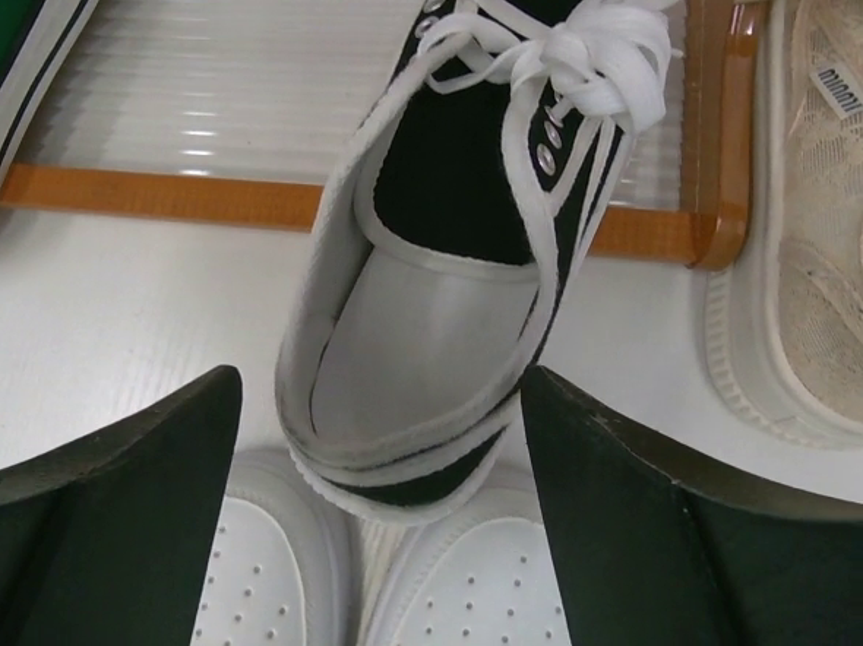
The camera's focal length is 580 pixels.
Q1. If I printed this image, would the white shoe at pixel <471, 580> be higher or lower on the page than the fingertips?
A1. lower

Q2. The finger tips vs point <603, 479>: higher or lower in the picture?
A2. higher

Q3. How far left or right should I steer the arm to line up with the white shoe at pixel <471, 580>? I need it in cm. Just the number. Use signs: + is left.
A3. -2.9

